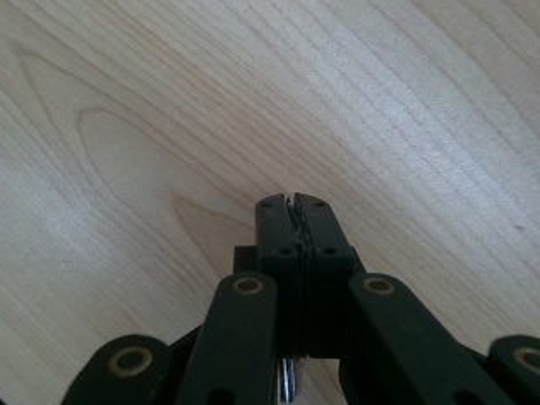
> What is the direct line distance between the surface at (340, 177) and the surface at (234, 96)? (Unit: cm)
4.2cm
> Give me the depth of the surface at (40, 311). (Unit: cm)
12.9cm
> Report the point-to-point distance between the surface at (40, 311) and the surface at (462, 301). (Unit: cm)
14.3cm
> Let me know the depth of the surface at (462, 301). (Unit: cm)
12.0cm
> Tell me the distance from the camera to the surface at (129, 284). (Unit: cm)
12.6cm
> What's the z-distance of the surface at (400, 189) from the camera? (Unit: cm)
11.7cm
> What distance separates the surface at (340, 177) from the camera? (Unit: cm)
11.8cm
